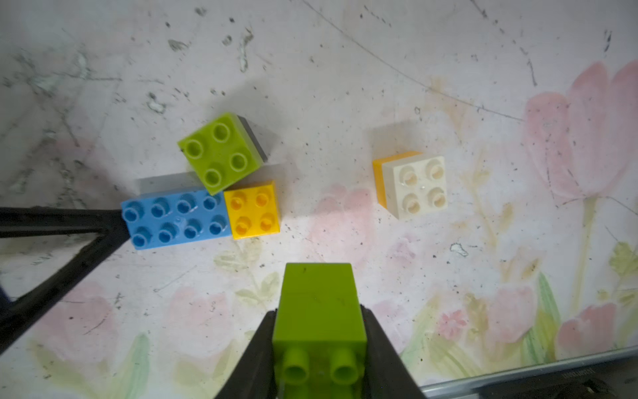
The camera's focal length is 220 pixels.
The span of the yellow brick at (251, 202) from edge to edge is three centimetres.
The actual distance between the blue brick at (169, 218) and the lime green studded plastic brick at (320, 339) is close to twelve centimetres.
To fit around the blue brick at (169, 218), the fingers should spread three centimetres.
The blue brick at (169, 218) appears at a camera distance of fourteen centimetres.
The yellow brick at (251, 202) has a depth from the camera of fourteen centimetres.
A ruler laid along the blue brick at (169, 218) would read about six centimetres.
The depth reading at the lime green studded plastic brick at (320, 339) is eight centimetres.
